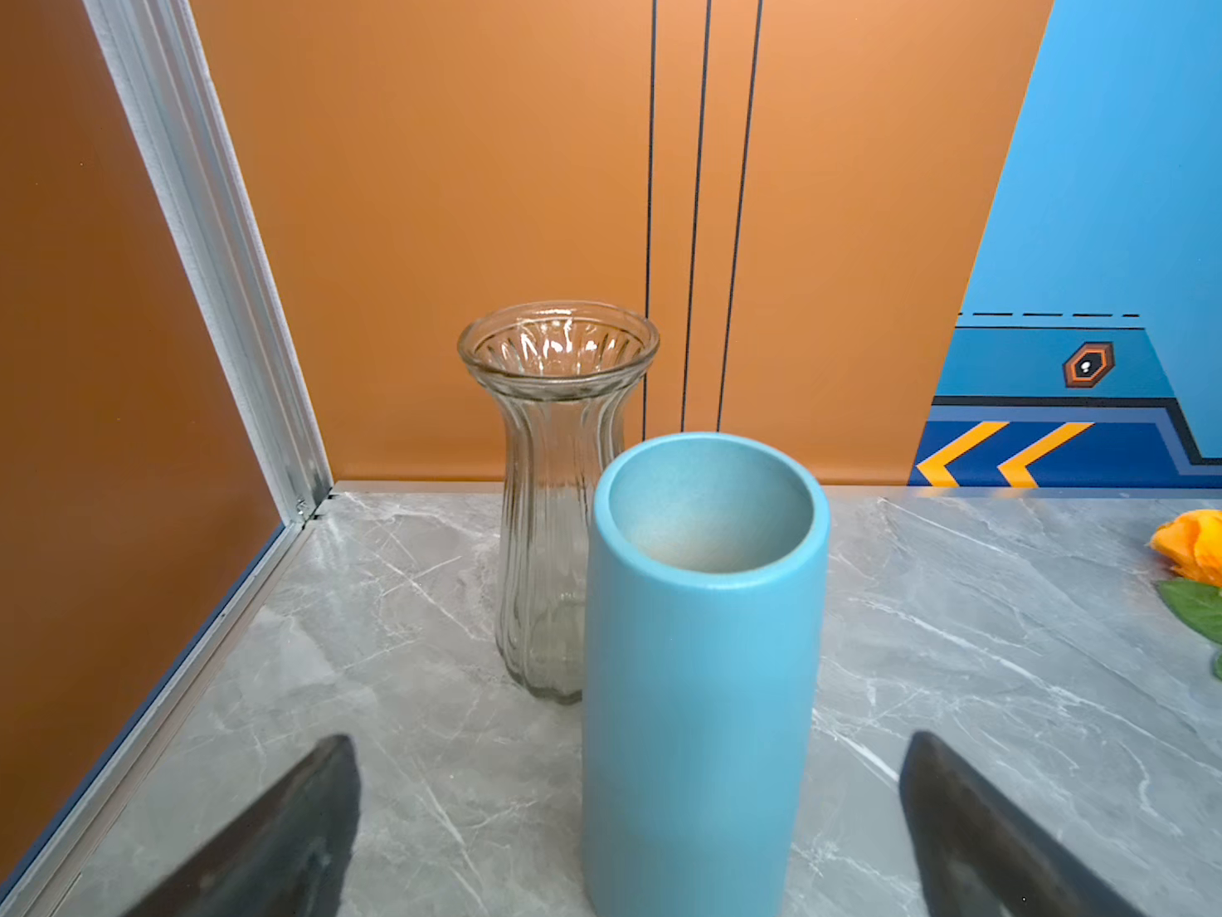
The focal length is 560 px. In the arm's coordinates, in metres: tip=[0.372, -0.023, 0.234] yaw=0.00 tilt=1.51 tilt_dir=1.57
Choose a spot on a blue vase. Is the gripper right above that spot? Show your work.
Blue vase: pixel (709, 516)
Where the gripper would land: below the image
Offset right in the image ≈ 0.032 m
Offset up in the image ≈ 0.107 m
Image right, in the arm's axes = (cos(yaw), sin(yaw)) = (cos(0.00), sin(0.00)) = (1.000, 0.000)
Image up, in the arm's axes = (-sin(yaw), cos(yaw)) = (0.000, 1.000)
Move = offset right × image right + offset up × image up = 0.032 × (1.000, 0.000) + 0.107 × (0.000, 1.000) = (0.032, 0.107) m
Target = tip + move = (0.372, -0.023) + (0.032, 0.107) = (0.404, 0.084) m
Length of the move = √(0.032² + 0.107²) = 0.112 m
Lined up (within 0.02 m)? 0.112 ≥ 0.02, so no
